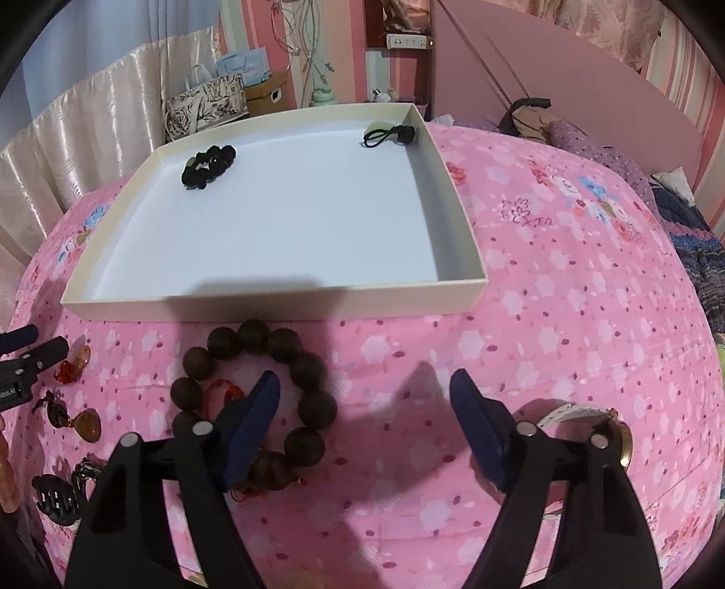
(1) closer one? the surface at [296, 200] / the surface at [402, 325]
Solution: surface at [402, 325]
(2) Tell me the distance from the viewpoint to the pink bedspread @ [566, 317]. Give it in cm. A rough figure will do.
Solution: 15
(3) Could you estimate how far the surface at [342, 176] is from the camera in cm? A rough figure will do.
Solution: 23
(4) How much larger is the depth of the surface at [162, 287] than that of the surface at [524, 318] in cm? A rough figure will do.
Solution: 3
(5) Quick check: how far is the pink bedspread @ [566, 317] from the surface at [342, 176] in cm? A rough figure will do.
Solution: 21
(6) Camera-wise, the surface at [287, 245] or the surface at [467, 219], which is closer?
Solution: surface at [467, 219]
